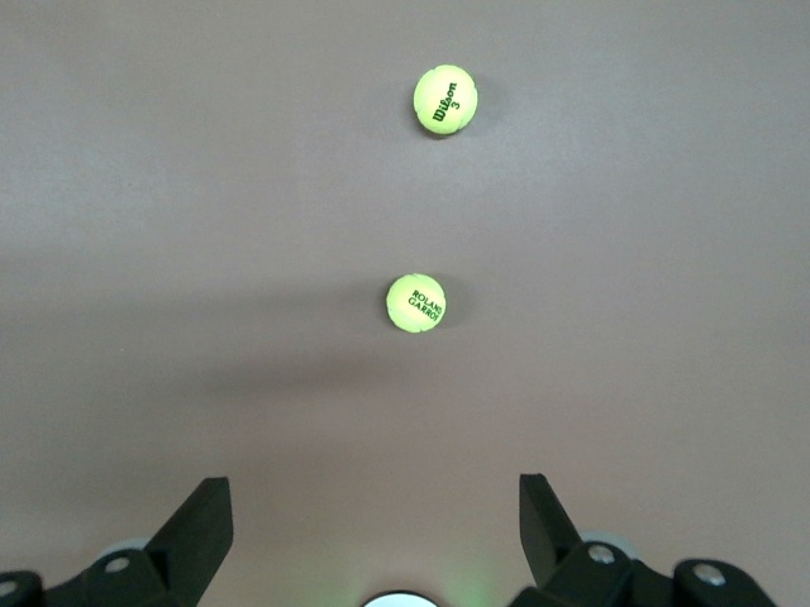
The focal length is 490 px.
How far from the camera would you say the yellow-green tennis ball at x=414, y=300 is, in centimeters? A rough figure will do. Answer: 55
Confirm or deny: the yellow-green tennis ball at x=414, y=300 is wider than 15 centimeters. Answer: No.
